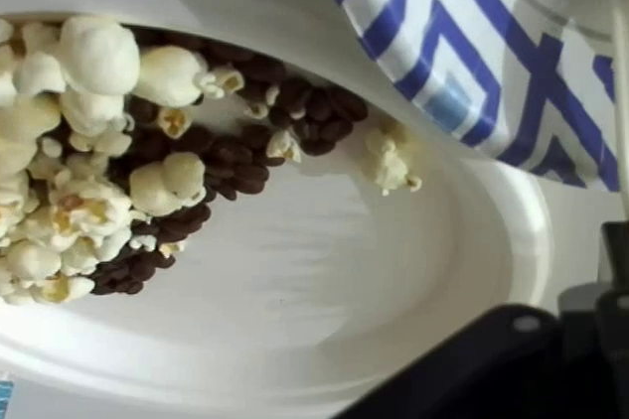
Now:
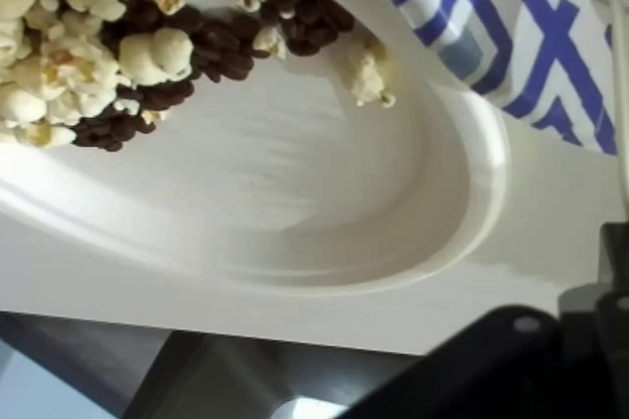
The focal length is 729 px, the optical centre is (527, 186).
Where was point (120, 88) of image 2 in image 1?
[135, 225]
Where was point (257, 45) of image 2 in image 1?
[271, 152]
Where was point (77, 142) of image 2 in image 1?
[95, 291]
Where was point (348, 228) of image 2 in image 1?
[388, 329]
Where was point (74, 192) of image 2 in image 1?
[99, 344]
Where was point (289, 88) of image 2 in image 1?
[308, 192]
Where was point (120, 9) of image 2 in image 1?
[126, 141]
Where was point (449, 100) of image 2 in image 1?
[481, 172]
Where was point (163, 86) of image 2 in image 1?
[178, 214]
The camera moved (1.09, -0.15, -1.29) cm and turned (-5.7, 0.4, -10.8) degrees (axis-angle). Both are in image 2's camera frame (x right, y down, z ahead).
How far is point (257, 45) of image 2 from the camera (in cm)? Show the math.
Match in image 1: (271, 152)
Lens distortion: small
Without the rotation = (271, 152) rotated by (5.7, -0.4, 10.8) degrees = (280, 30)
Shift in x = 280 - 257 = 23 px
Pixels from centre = 280 - 527 = -247 px
Depth = (focal length * move right - pixels from centre * move ahead) / shift = (729 * 1.09 - (-247) * (-1.29)) / 23 = (794.61 - 318.63) / 23 = 475.98 / 23 = 20.7 cm
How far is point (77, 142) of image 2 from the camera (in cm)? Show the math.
Match in image 1: (95, 291)
Lens distortion: small
Without the rotation = (95, 291) rotated by (5.7, -0.4, 10.8) degrees = (85, 135)
Shift in x = 85 - 77 = 8 px, too small to triangulate
Estimated depth ≈ 26.7 cm
